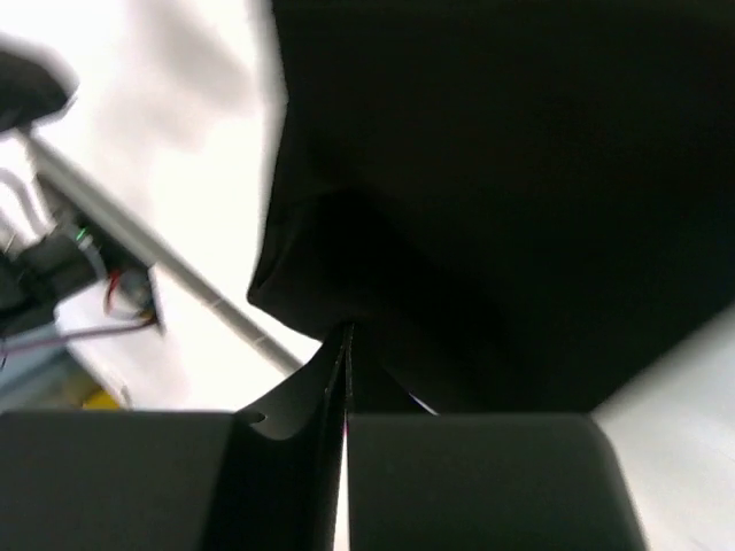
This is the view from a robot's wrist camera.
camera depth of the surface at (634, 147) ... 0.125 m
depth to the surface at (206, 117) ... 0.247 m
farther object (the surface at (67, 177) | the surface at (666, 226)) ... the surface at (67, 177)
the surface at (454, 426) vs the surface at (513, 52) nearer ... the surface at (454, 426)
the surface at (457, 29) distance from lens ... 0.137 m
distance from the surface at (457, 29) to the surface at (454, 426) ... 0.138 m
